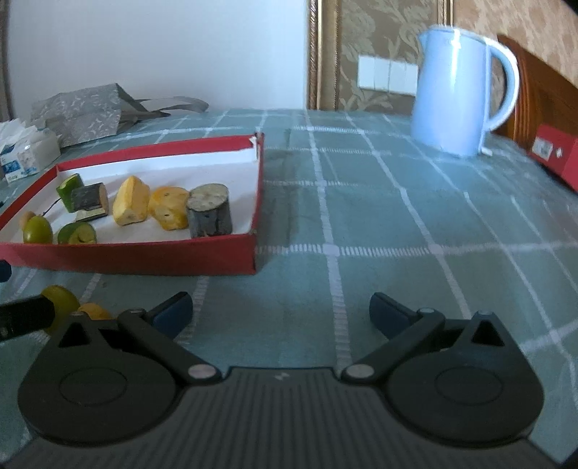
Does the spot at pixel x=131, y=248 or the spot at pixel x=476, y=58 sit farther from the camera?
the spot at pixel x=476, y=58
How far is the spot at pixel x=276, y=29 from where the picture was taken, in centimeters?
60.7 cm
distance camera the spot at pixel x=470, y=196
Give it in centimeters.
27.7 cm
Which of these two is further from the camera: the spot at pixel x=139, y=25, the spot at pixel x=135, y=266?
the spot at pixel x=139, y=25
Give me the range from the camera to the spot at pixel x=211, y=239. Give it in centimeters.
16.0 cm
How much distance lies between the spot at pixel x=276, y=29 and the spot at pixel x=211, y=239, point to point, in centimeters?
72.4 cm
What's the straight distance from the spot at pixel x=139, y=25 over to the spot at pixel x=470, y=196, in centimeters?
93.9 cm
